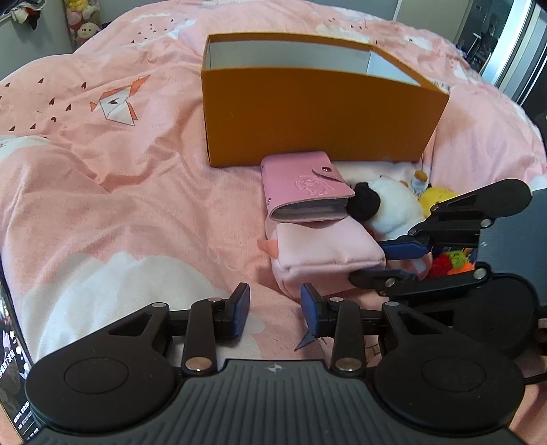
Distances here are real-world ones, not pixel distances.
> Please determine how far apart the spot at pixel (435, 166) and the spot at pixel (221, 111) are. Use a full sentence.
distance from the spot at pixel (435, 166) to the spot at pixel (221, 111) is roughly 29.6 cm
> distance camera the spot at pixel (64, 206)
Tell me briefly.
The depth of the spot at pixel (64, 206) is 14.7 cm.
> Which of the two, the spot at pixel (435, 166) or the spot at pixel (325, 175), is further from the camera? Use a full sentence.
Between the spot at pixel (435, 166) and the spot at pixel (325, 175), the one lying at greater depth is the spot at pixel (435, 166).
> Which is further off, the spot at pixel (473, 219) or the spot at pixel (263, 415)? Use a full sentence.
Comparing the spot at pixel (263, 415) and the spot at pixel (473, 219), the more distant object is the spot at pixel (473, 219).
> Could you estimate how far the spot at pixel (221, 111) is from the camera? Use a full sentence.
The distance between the lens and the spot at pixel (221, 111) is 22.6 cm.
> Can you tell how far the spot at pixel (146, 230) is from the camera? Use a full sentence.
From the look of it, the spot at pixel (146, 230) is 17.4 cm from the camera.
